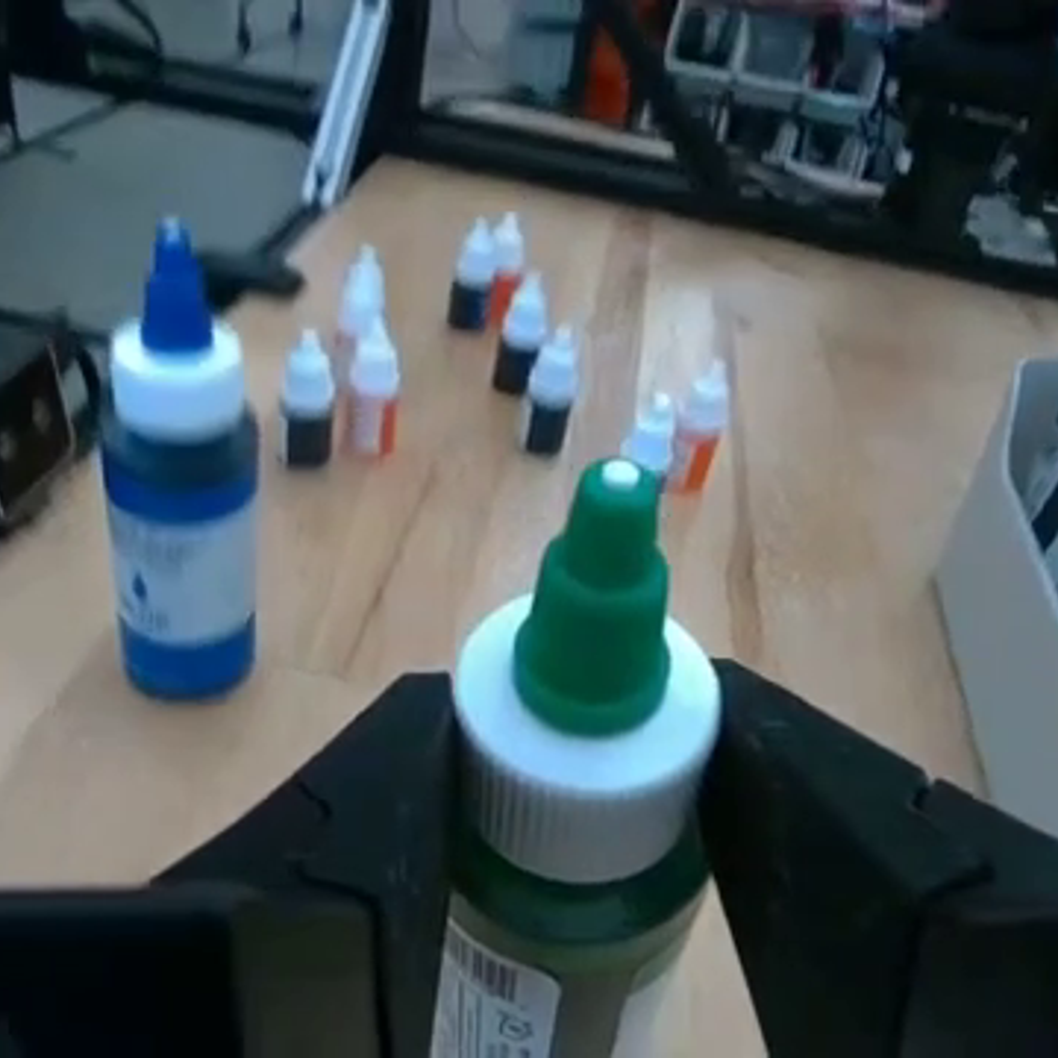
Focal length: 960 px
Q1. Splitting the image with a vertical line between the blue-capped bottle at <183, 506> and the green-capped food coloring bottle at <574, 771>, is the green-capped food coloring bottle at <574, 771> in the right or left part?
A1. right

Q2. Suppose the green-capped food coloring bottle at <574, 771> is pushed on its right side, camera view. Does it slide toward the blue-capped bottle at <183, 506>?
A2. yes

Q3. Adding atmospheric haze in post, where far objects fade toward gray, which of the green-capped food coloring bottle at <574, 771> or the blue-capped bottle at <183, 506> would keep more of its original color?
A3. the green-capped food coloring bottle

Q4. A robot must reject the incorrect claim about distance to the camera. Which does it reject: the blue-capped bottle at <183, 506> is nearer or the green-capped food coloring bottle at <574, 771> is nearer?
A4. the blue-capped bottle is nearer

